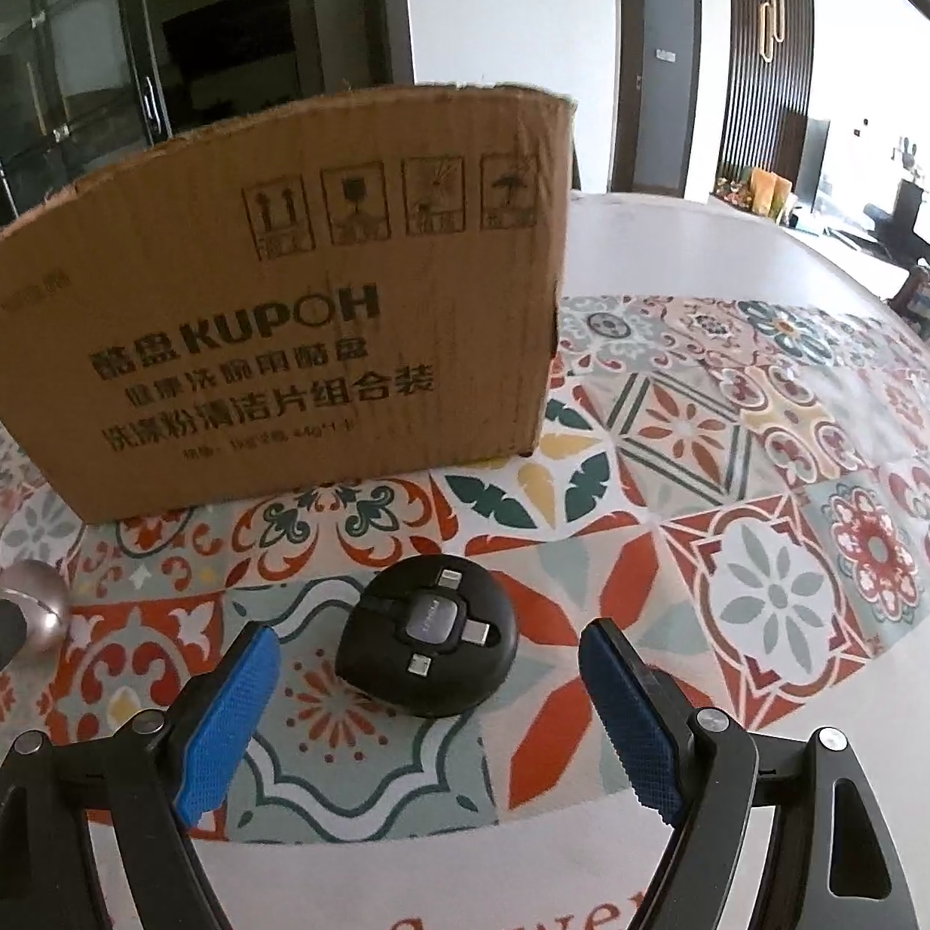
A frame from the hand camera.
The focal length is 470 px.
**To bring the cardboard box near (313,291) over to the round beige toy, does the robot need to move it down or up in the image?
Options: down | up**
down

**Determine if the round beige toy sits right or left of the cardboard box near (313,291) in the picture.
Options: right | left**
left

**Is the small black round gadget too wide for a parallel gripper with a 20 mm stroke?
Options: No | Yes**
Yes

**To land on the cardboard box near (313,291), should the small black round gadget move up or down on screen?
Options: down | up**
up

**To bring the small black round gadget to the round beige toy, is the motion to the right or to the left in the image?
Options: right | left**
left

